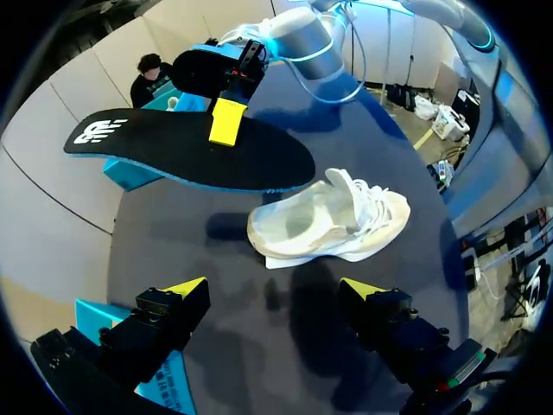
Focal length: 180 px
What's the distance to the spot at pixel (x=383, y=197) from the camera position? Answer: Approximately 0.259 m.
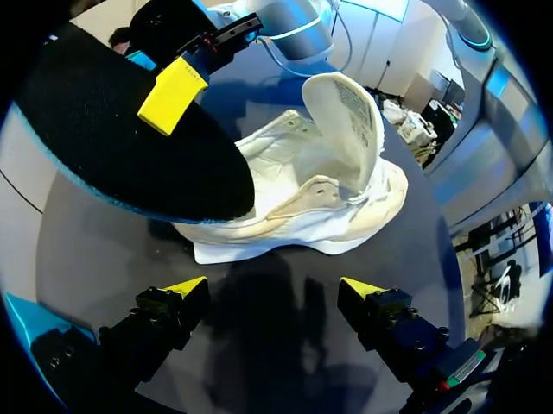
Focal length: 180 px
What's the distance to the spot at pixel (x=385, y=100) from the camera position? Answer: Approximately 1.637 m.
